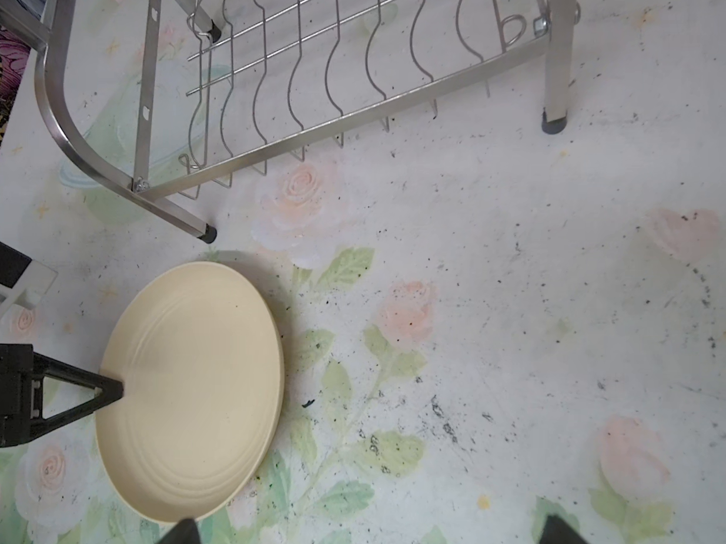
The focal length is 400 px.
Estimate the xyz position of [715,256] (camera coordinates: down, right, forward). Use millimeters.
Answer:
(-8, 205, 227)

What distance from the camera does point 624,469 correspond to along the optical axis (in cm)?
21.3

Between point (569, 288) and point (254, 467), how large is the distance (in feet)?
0.82

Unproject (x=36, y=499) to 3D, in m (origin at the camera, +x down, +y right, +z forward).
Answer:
(0.216, -0.331, 0.385)

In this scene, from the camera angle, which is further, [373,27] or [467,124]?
[373,27]

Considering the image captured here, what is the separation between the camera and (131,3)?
564mm

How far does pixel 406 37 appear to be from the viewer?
1.189 ft

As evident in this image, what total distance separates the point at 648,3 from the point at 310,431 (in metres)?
0.37

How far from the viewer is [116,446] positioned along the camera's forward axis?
0.35 m

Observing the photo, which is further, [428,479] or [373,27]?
[373,27]

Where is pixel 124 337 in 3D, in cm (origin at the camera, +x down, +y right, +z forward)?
(6.0, -22.7, 37.5)

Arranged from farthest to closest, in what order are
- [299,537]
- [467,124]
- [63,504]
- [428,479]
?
1. [63,504]
2. [467,124]
3. [299,537]
4. [428,479]

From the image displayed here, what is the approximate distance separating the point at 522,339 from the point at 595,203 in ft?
0.32

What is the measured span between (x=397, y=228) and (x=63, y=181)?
455mm

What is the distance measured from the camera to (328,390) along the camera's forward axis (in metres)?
0.30

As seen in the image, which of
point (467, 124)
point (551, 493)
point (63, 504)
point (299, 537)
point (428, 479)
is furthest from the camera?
point (63, 504)

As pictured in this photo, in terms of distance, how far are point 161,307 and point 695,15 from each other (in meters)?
0.46

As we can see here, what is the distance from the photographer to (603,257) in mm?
250

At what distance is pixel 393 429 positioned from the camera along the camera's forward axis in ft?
0.88

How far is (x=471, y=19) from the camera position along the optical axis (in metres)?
0.34

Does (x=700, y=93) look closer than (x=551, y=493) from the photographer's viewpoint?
No

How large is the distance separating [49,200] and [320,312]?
428mm

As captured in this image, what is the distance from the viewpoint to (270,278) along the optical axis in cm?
34.7
